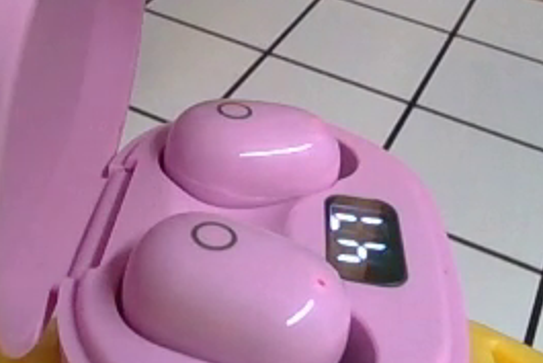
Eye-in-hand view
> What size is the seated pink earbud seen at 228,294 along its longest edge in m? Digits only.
0.020
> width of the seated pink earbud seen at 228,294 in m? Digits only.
0.013
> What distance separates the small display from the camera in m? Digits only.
0.087
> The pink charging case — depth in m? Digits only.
0.081
